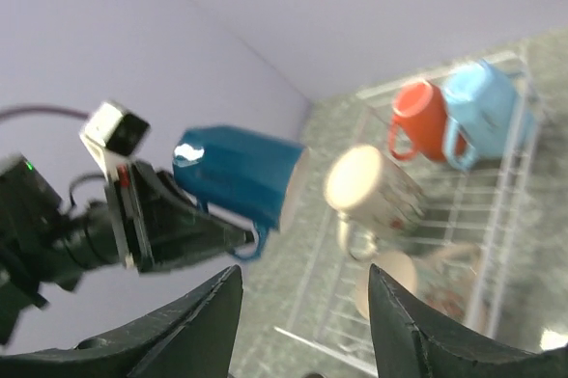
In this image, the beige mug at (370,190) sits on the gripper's right.
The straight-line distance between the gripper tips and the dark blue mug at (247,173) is 18.7 cm.
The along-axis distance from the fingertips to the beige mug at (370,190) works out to 27.0 cm.
